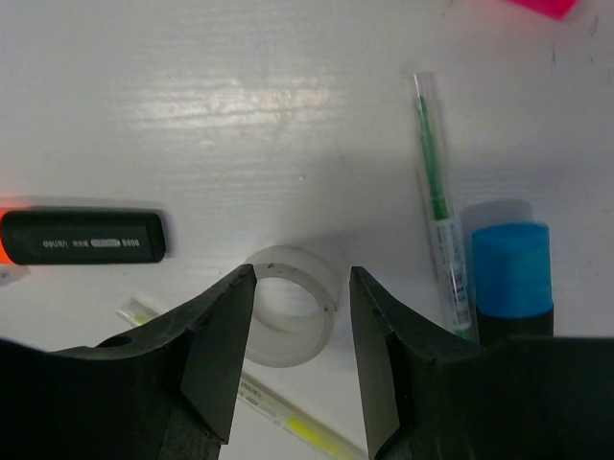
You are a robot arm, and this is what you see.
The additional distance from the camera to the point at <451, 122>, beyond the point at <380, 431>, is 56 mm.
